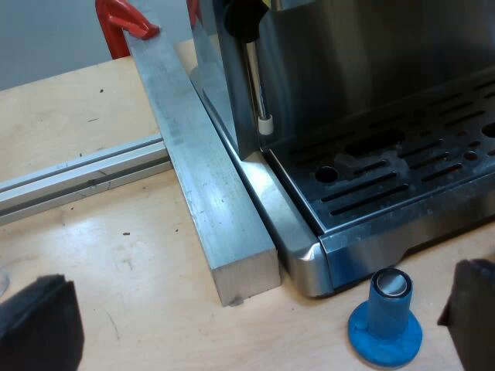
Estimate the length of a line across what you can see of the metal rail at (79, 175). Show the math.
Real span ≈ 3.9 cm
Endpoints: (74, 160), (86, 196)
Span in the image = √((86 - 74)² + (196 - 160)²) = 38 px
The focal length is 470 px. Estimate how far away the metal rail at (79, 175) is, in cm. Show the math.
Depth = focal length · real span / span in the image = 470 · 3.9 / 38 = 48.2 cm
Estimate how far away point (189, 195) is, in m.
0.396
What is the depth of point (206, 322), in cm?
36.6
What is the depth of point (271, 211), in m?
0.369
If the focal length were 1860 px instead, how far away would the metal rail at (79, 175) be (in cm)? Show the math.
Depth = focal length · real span / span in the image = 1860 · 3.9 / 38 = 190.9 cm
